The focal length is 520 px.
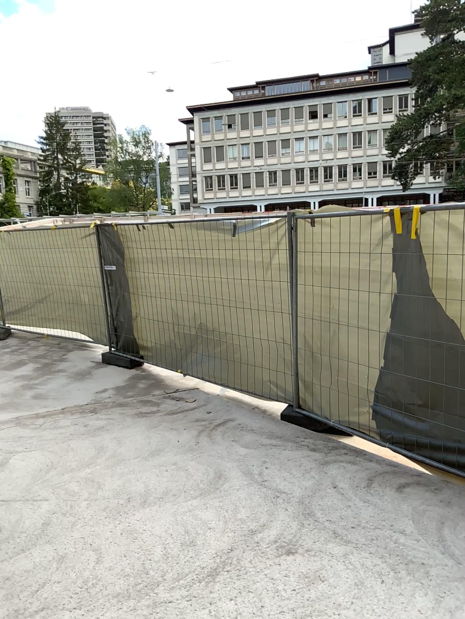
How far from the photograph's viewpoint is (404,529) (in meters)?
2.76

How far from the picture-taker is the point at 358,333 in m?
4.33

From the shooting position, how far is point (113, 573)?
98.7 inches

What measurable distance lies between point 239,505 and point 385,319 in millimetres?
1896

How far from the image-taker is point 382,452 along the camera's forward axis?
153 inches

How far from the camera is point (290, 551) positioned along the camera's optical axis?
2623mm

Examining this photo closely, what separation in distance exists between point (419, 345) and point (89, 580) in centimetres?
259

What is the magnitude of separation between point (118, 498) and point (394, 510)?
5.56 ft

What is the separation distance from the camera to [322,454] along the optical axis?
387 cm

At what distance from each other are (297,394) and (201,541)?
235cm

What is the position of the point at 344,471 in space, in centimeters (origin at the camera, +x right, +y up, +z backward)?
(76, -112, -354)

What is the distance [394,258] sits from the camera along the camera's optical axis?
3.75 metres

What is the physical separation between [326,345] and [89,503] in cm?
238

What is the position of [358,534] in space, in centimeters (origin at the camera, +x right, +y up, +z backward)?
(66, -120, -274)

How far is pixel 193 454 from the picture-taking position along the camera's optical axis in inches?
157

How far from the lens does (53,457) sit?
13.4 ft

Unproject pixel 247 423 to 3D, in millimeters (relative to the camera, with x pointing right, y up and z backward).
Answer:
(124, -1054, -4703)
